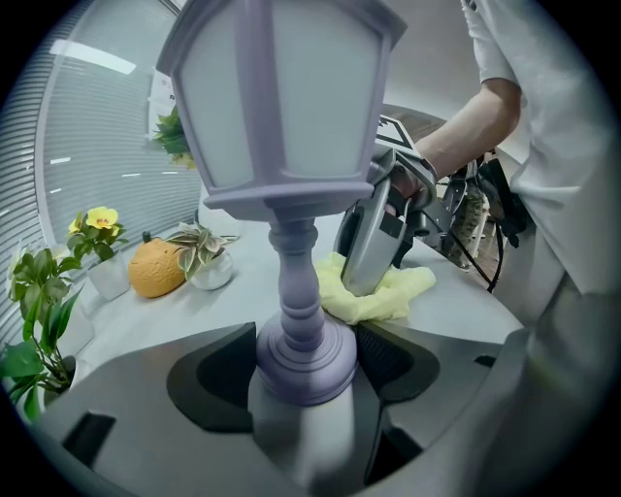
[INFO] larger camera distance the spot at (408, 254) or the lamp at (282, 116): spot at (408, 254)
